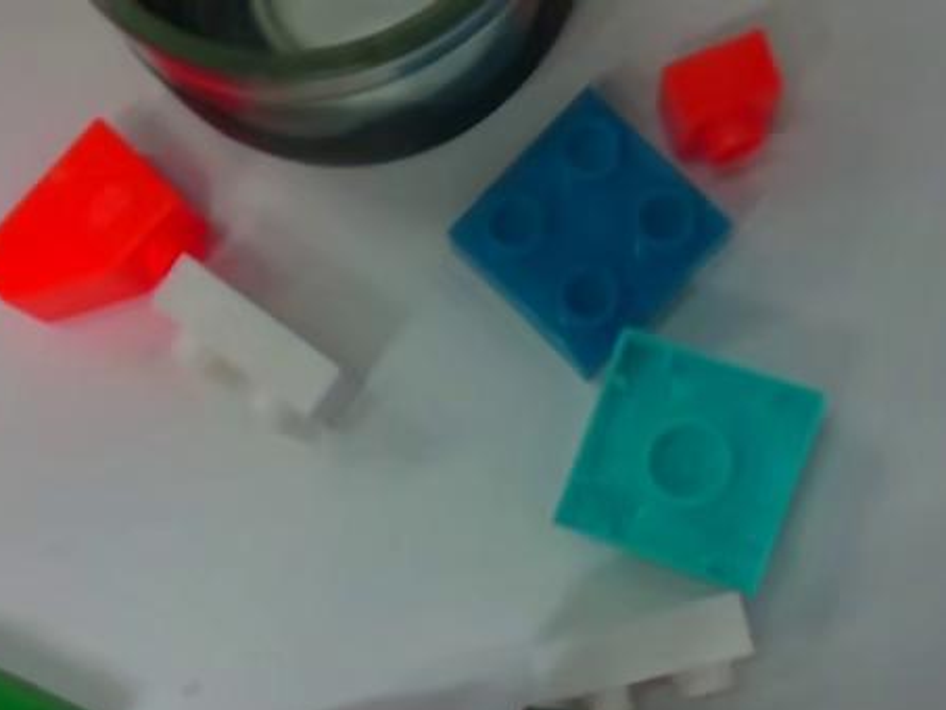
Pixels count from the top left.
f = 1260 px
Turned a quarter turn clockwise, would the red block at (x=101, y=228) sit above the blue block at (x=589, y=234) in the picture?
Yes.
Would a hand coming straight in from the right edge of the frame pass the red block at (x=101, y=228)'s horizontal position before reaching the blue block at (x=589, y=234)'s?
No.
